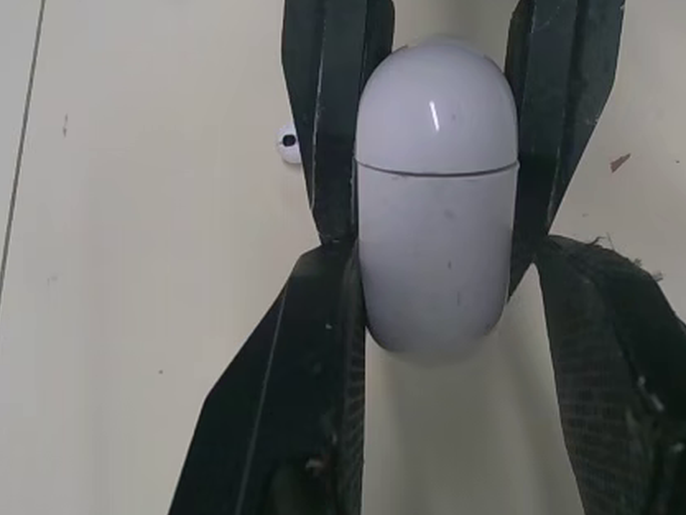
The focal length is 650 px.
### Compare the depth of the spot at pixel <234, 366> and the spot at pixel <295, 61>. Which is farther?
spot at pixel <295, 61>

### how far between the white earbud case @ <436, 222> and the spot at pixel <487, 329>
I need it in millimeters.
19

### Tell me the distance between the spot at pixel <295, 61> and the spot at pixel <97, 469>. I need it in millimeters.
160

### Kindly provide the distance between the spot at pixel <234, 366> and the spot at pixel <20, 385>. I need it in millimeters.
198

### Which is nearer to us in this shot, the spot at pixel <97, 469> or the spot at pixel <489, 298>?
spot at pixel <489, 298>

